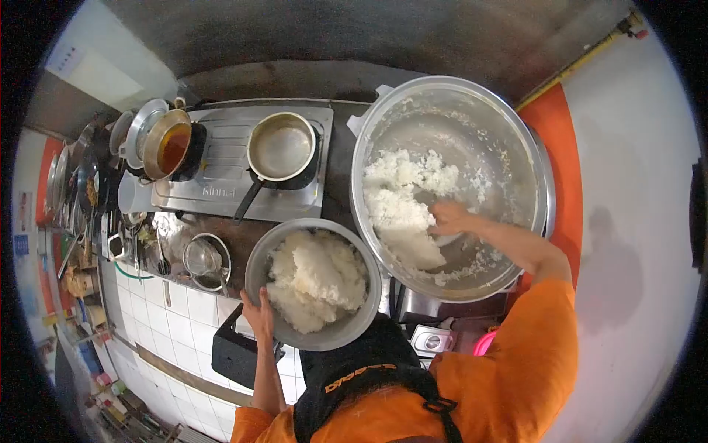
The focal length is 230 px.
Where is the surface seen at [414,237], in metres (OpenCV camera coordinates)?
(0.111, 0.043, 0.452)

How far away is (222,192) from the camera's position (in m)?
0.645

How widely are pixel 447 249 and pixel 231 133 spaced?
79.6 cm

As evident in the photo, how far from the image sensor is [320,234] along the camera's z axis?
0.689m

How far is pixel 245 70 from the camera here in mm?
796

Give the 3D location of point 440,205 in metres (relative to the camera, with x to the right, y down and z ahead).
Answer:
(0.199, -0.027, 0.540)

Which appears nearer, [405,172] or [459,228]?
[459,228]

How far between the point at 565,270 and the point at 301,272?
598 mm

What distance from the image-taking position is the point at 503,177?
21.81 inches

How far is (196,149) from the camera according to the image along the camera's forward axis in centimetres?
63.2

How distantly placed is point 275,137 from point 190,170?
1.179ft

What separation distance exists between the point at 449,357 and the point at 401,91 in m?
0.469

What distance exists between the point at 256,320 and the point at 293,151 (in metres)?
0.479

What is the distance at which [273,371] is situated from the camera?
0.426 meters

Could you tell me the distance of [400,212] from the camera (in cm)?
45.9

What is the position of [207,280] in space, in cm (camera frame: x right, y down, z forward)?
(-54.4, 23.1, 65.3)

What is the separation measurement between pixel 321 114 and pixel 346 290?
21.02 inches

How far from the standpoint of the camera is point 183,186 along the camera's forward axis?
0.623 metres

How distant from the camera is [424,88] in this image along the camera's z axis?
0.416m
